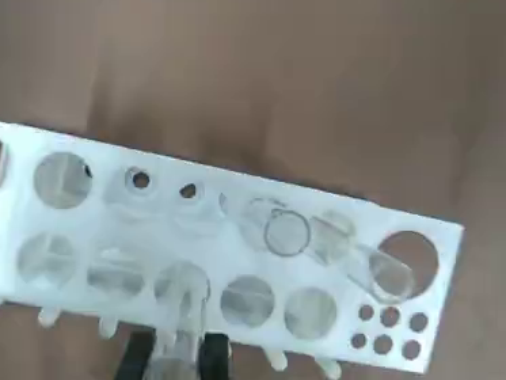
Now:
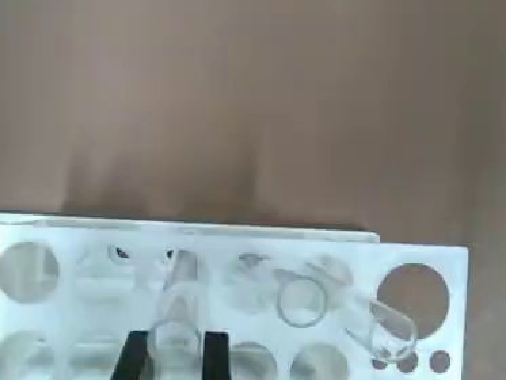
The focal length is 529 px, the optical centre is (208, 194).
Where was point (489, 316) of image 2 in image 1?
[469, 280]
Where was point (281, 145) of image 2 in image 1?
[294, 99]
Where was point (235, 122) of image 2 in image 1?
[252, 72]
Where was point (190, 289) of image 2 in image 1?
[200, 224]
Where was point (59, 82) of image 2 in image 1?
[84, 14]
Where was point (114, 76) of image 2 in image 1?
[139, 14]
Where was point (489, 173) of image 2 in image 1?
[488, 146]
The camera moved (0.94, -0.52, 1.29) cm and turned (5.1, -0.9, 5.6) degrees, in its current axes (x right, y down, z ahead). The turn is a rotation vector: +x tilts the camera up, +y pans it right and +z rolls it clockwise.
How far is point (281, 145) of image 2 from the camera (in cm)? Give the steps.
Match in image 1: (294, 99)
Lens distortion: small
Corrected for the turn = (294, 99) rotated by (-5.1, 0.9, -5.6) degrees = (294, 138)
Shift in x = 294 − 281 = 13 px
Pixels from centre = 294 − 208 = 86 px
Depth = (focal length × move right − pixels from centre × move ahead) / shift = (529 × 0.94 − 86 × 1.29) / 13 = (497.26 − 110.94) / 13 = 386.32 / 13 = 29.7 cm
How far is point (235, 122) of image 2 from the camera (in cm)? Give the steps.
Match in image 1: (252, 72)
Lens distortion: small
Corrected for the turn = (252, 72) rotated by (-5.1, 0.9, -5.6) degrees = (250, 116)
Shift in x = 250 − 235 = 15 px
Pixels from centre = 250 − 208 = 42 px
Depth = (focal length × move right − pixels from centre × move ahead) / shift = (529 × 0.94 − 42 × 1.29) / 15 = (497.26 − 54.18) / 15 = 443.08 / 15 = 29.5 cm
